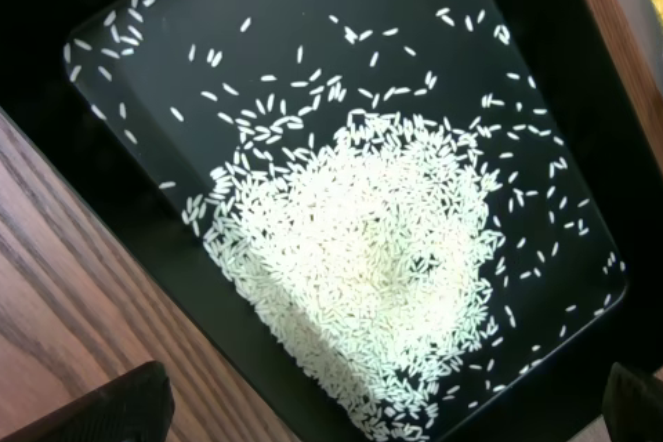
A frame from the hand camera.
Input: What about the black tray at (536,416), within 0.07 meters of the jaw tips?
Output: no
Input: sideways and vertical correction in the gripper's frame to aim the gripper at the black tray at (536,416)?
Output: 0.073 meters to the right; 0.110 meters down
